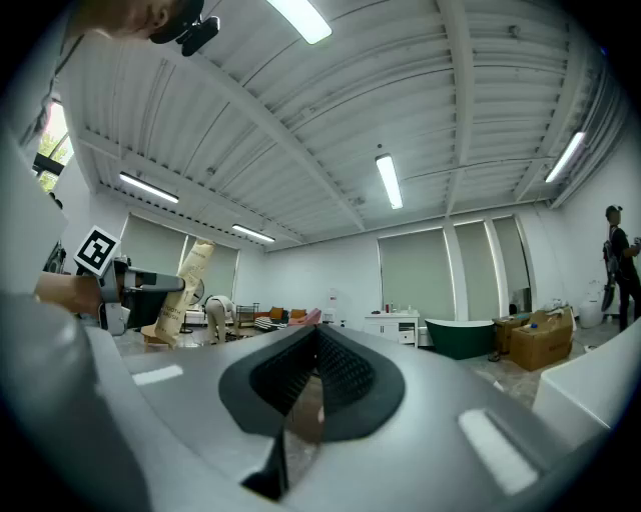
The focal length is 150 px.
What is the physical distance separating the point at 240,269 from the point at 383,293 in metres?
4.308

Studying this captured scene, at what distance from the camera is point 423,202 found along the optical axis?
257.9 cm

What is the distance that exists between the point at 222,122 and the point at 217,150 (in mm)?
454

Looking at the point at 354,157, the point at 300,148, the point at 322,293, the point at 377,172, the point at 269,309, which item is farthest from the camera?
the point at 269,309

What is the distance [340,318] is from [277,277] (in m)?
2.470

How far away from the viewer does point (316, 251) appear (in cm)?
437.1

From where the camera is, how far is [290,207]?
301.0 centimetres

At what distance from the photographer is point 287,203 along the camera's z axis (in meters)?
2.871

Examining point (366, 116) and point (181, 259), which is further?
point (181, 259)

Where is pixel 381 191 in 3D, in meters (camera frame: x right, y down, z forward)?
(1.104, -1.038, 2.398)

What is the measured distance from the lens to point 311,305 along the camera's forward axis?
3954 millimetres

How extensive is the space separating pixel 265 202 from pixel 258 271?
10.196 ft

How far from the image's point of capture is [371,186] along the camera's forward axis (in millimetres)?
2313

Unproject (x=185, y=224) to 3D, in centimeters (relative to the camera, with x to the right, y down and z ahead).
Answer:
(-357.2, -74.4, 335.5)

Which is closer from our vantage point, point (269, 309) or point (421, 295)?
point (421, 295)

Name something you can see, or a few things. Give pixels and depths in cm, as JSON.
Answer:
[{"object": "packet", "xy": [188, 289], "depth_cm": 22.8}]

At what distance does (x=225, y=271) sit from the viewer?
14.567 ft

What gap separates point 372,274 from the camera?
133.41 inches
